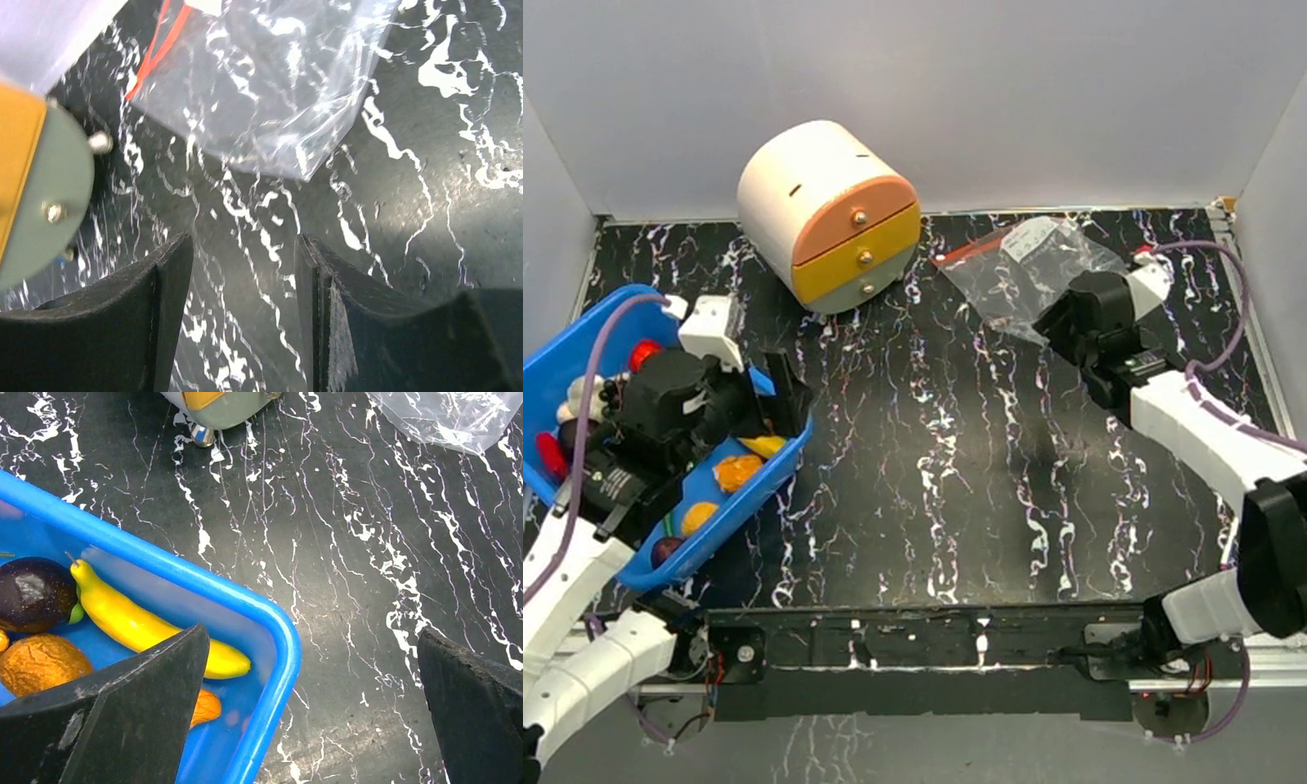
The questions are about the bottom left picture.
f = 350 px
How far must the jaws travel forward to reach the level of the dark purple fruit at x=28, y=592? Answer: The fingertips would draw even with the dark purple fruit at x=28, y=592 after a forward move of 8.7 cm.
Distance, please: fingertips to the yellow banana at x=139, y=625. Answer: The distance separating the yellow banana at x=139, y=625 from the fingertips is 21.5 cm.
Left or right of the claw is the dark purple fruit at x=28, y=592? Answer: Relative to the gripper, the dark purple fruit at x=28, y=592 is on the left.
